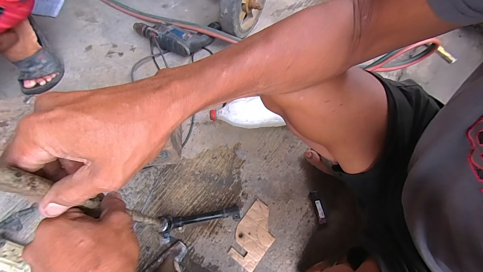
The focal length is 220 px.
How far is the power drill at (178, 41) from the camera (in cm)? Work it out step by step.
Edges: (133, 23), (208, 45)
Physical size ≈ 27.4 cm
Size in pixels = √((208 - 133)² + (45 - 23)²) = 78 px
Distance from the camera = focal length · physical size / size in pixels = 220 · 27.4 / 78 = 77.3 cm
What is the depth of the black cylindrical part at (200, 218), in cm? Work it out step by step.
Edges: (162, 229), (240, 216)
Physical size ≈ 19.3 cm
Size in pixels = √((240 - 162)² + (229 - 216)²) = 79 px
Distance from the camera = focal length · physical size / size in pixels = 220 · 19.3 / 79 = 53.7 cm
